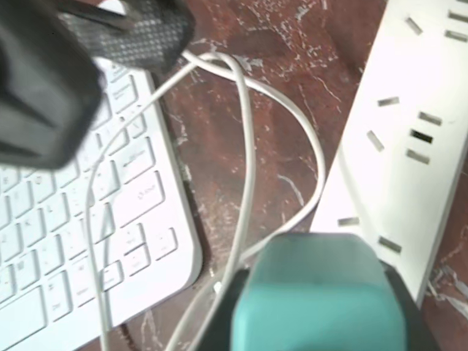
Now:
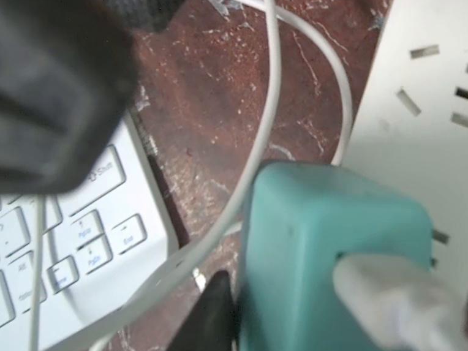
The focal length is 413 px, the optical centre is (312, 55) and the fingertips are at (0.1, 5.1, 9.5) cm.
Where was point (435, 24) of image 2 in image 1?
[396, 81]
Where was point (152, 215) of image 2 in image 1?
[183, 230]
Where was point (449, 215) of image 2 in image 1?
[402, 232]
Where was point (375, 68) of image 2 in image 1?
[351, 115]
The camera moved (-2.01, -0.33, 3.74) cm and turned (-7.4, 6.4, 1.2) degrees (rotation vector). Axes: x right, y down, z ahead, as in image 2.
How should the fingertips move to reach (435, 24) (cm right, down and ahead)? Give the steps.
Match in image 1: (396, 81)
Lens distortion: small
With the camera's turn undone = (396, 81) rotated by (7.4, -6.4, -1.2) degrees = (349, 26)
Parallax in x = 349 - 435 = -86 px
Pixels from centre = 349 - 312 = 37 px
Depth = (focal length * move right - pixels from centre * move ahead) / parallax = (413 * (-2.01) - 37 * 3.74) / (-86) = (-830.13 - 138.38) / (-86) = -968.51 / (-86) = 11.3 cm
Right of the camera = (x - centre x) * depth / focal length = (435 - 312) * 11.3 / 413 = 3.4 cm
Down from the camera = (y - centre y) * depth / focal length = (24 - 55) * 11.3 / 413 = -0.8 cm
Offset = (right, down, depth) - fingertips = (3.4, -0.8, 11.3) - (0.1, 5.1, 9.5) = (3.3, -5.9, 1.8) cm
Between the fingers? no
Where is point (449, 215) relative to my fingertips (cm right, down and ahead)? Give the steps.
Match in image 1: (402, 232)
Lens distortion: small
With the camera's turn undone = (402, 232) rotated by (7.4, -6.4, -1.2) degrees = (355, 168)
Parallax in x = 355 - 449 = -94 px
Pixels from centre = 355 - 312 = 43 px
Depth = (focal length * move right - pixels from centre * move ahead) / parallax = (413 * (-2.01) - 43 * 3.74) / (-94) = (-830.13 - 160.82) / (-94) = -990.95 / (-94) = 10.5 cm
Right of the camera ~ 3.5 cm
Down from the camera ~ 3.8 cm
Offset = (right, down, depth) - fingertips = (3.5, 3.8, 10.5) - (0.1, 5.1, 9.5) = (3.4, -1.3, 1.0) cm
Between the fingers? maybe
